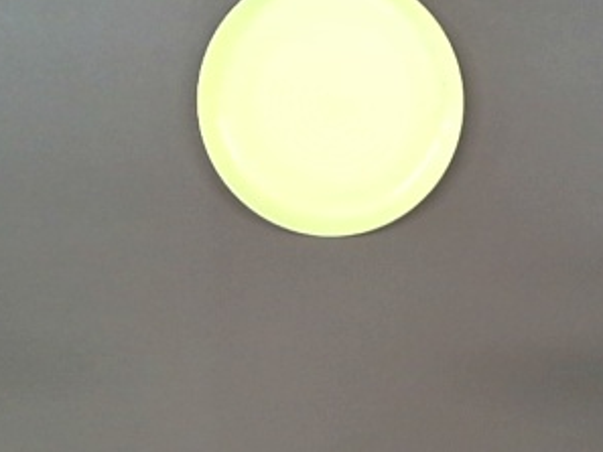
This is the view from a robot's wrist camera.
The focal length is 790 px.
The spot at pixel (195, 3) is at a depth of 0.563 meters.
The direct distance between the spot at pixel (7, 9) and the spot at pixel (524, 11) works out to 0.363 meters.
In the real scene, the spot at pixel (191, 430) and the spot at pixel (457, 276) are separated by 0.242 meters, point to point.
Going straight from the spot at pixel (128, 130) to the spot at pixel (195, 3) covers 0.103 meters.
